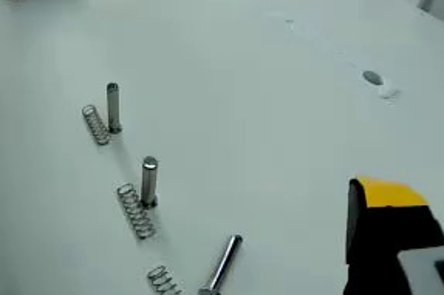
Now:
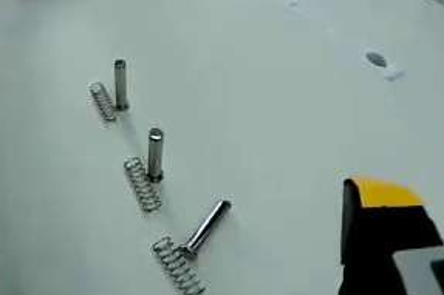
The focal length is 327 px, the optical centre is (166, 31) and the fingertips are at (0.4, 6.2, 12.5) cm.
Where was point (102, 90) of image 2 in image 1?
[94, 112]
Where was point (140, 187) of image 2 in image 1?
[133, 214]
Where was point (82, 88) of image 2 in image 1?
[75, 111]
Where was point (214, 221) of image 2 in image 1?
[228, 258]
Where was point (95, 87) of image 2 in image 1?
[86, 109]
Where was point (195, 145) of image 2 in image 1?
[190, 171]
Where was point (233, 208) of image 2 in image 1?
[244, 241]
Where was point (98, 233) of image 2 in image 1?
[91, 260]
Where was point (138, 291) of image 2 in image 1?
out of view
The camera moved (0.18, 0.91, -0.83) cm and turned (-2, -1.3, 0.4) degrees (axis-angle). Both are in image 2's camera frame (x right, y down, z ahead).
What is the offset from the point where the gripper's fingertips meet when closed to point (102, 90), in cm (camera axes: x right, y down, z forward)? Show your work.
Match in image 1: (94, 112)
Lens distortion: small
Corrected for the turn = (94, 112) rotated by (2, 1.3, -0.4) degrees = (103, 100)
Shift in y = 100 - 90 = 10 px
Pixels from centre = 100 - 31 = 69 px
Depth = (focal length · move down - pixels from centre · move ahead) / shift = (327 · 0.91 - 69 · (-0.83)) / 10 = (297.57 - (-57.27)) / 10 = 354.84 / 10 = 35.5 cm
Right of the camera ≈ -7.1 cm
Down from the camera ≈ 6.6 cm
From the fingertips = (right, down, depth) - fingertips = (-7.1, 6.6, 35.5) - (0.4, 6.2, 12.5) = (-7.5, 0.4, 23.0) cm
Between the fingers? no
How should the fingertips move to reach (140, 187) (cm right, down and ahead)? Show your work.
Match in image 1: (133, 214)
Lens distortion: too large to triangulate
Depth by eye ≈ 25.3 cm
Right of the camera ≈ -2.3 cm
Down from the camera ≈ 13.2 cm
From the fingertips = (right, down, depth) - fingertips = (-2.3, 13.2, 25.3) - (0.4, 6.2, 12.5) = (-2.7, 7.0, 12.8) cm
Between the fingers? no
